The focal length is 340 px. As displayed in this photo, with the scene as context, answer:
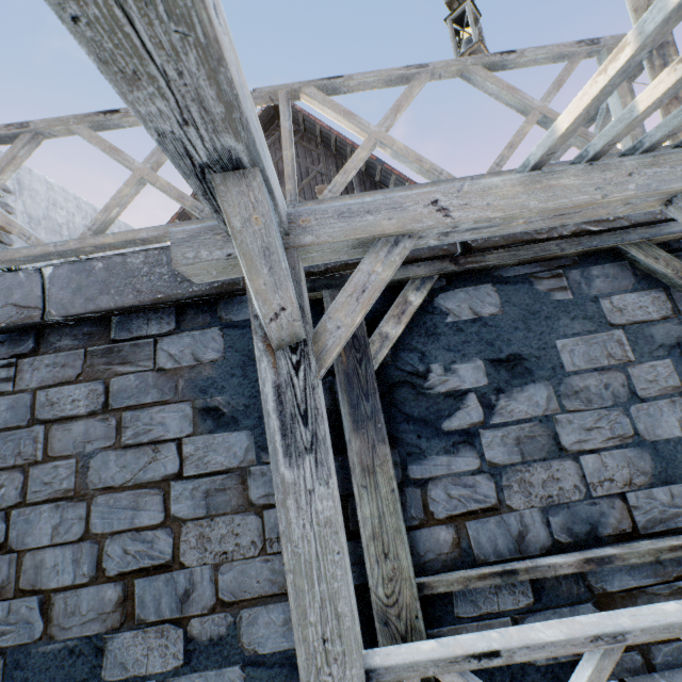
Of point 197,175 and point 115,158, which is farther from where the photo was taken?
point 115,158

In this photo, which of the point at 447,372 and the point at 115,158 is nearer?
the point at 447,372

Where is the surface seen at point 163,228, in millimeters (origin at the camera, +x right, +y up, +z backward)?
(-1268, 804, -2438)

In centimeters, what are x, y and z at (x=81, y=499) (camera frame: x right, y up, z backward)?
(-165, -100, -216)

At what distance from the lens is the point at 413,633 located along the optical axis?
1809mm

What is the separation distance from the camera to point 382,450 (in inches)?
81.7

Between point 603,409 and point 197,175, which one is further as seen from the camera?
point 603,409

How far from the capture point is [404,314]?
237 centimetres

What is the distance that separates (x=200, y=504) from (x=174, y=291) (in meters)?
1.40

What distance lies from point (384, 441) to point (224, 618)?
1.36m

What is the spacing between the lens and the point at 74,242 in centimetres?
243

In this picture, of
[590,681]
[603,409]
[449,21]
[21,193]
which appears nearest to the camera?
[590,681]

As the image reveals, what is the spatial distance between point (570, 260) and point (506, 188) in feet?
4.23

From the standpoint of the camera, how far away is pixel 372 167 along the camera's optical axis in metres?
8.33

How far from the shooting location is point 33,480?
2.21 m

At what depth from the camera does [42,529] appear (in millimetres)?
2123

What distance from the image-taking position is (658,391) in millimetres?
2240

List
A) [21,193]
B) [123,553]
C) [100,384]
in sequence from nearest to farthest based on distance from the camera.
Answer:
[123,553], [100,384], [21,193]

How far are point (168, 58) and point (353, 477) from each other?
1.98 meters

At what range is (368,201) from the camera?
5.31 ft

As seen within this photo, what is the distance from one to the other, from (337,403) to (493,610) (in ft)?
4.80

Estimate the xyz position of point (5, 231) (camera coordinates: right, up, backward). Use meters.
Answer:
(-4.71, 1.53, -4.79)

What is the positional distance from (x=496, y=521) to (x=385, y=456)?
30.4 inches
